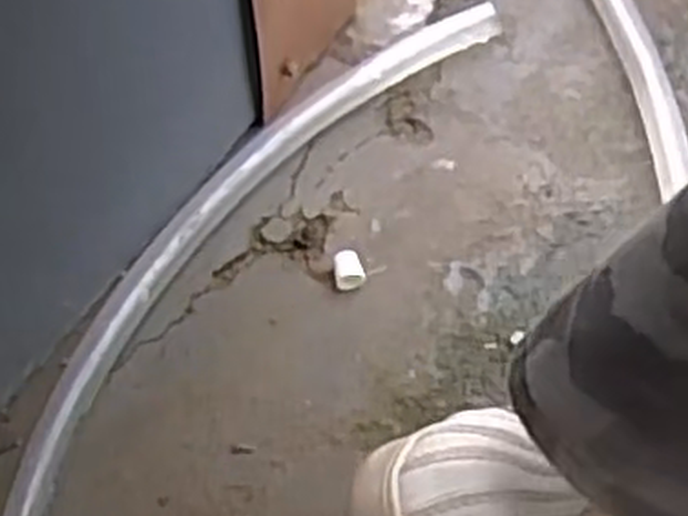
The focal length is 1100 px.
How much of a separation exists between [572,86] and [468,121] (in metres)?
0.074

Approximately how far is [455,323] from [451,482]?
21.2 cm

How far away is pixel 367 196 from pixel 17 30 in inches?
9.02

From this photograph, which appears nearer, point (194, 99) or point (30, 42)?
point (30, 42)

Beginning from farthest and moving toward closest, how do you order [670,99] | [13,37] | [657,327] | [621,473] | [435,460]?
[670,99] > [13,37] > [435,460] > [621,473] > [657,327]

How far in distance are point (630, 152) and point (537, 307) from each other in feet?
0.413

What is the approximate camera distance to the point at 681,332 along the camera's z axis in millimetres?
331

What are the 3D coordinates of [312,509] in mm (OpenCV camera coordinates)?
(-17, 135, 582)

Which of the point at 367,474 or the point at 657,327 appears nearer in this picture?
the point at 657,327

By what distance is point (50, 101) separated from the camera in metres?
0.594

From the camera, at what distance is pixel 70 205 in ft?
2.040

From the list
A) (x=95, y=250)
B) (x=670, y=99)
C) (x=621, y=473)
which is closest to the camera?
(x=621, y=473)

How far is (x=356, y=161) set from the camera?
27.14 inches

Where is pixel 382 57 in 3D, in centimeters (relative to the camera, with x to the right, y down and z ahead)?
(2.4, -12.9, 71.0)

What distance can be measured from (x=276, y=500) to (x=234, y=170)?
0.666 feet

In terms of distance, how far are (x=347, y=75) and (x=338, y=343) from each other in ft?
0.596

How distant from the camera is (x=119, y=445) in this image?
23.39 inches

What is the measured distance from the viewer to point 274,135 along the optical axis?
2.231 ft

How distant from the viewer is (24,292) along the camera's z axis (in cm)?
61.6

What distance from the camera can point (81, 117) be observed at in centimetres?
60.6

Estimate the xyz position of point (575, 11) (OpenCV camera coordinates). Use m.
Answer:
(0.155, -0.165, 0.749)

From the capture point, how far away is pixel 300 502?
1.919 feet

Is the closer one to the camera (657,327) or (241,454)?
(657,327)
